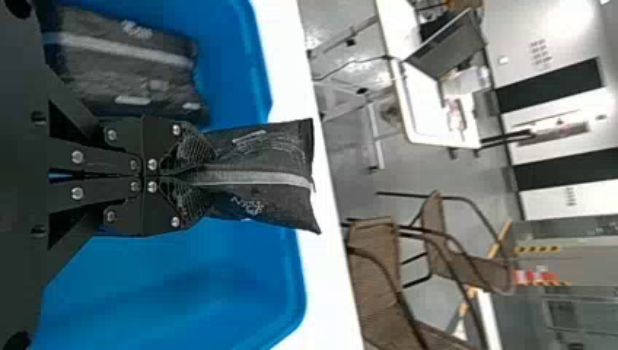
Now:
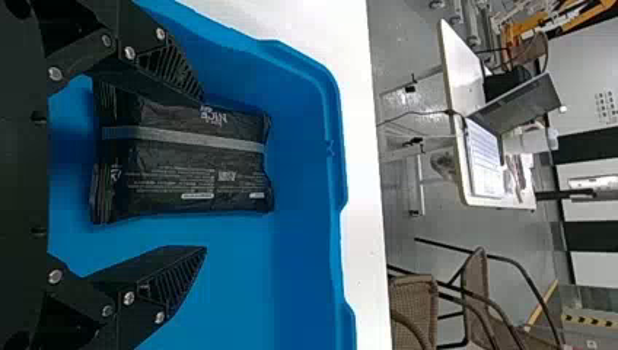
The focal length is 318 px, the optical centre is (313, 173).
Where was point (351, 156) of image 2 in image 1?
[286, 86]
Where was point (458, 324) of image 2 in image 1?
[423, 263]
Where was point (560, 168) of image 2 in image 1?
[505, 116]
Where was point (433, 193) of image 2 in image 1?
[388, 146]
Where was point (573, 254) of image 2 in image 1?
[522, 193]
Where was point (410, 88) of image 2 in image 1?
[351, 41]
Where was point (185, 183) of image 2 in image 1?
[118, 87]
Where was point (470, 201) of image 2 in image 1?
[413, 140]
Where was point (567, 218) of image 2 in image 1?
[514, 161]
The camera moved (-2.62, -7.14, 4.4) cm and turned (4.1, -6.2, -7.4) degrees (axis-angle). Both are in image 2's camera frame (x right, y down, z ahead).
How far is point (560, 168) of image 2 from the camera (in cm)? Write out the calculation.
Match in image 1: (505, 116)
Lens distortion: small
Corrected for the turn = (505, 116) rotated by (-4.1, 6.2, 7.4) degrees = (558, 165)
Shift in y = 165 - 168 = -3 px, too small to triangulate
Estimated depth: about 755.3 cm
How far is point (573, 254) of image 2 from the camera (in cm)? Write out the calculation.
Match in image 1: (522, 193)
Lens distortion: small
Corrected for the turn = (522, 193) rotated by (-4.1, 6.2, 7.4) degrees = (571, 250)
Shift in y = 250 - 254 = -4 px, too small to triangulate
Estimated depth: about 728.3 cm
